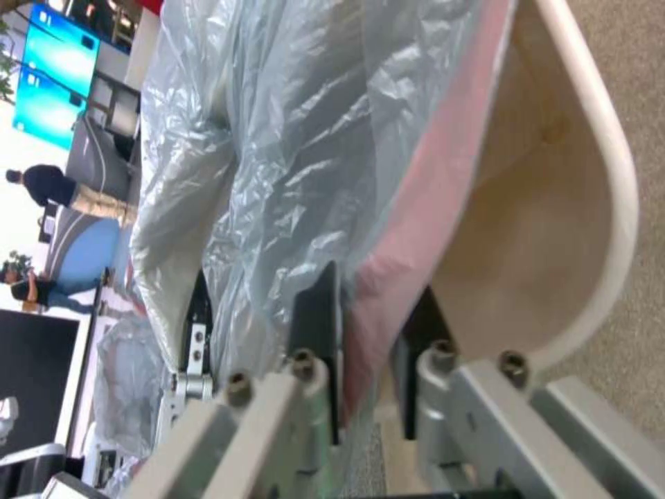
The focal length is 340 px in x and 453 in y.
Out of the spot at (636,335) and the spot at (97,314), the one further from the camera is the spot at (97,314).
Out of the spot at (79,54) and the spot at (128,357), the one further from the camera is the spot at (79,54).
Out of the spot at (634,339) and the spot at (66,110), the one further from the camera is the spot at (66,110).
Looking through the camera, the spot at (82,305) is about 4.1 metres away.
